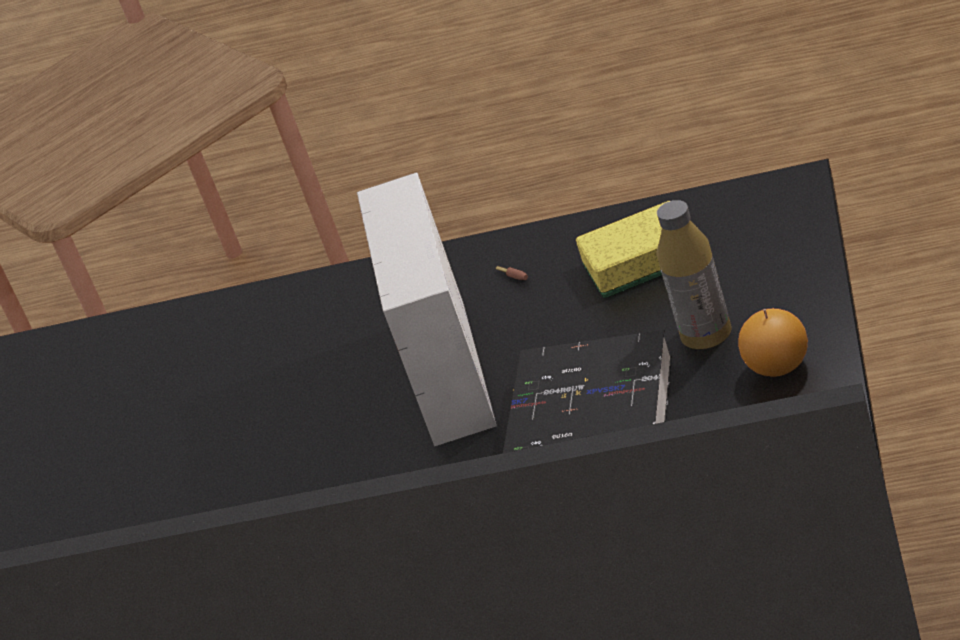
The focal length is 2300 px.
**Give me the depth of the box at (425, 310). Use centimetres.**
214cm.

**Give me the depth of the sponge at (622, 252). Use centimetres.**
234cm.

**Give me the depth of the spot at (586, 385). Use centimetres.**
219cm.

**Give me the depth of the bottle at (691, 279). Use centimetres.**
219cm.

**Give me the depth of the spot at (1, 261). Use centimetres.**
402cm.

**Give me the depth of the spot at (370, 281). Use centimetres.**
249cm.

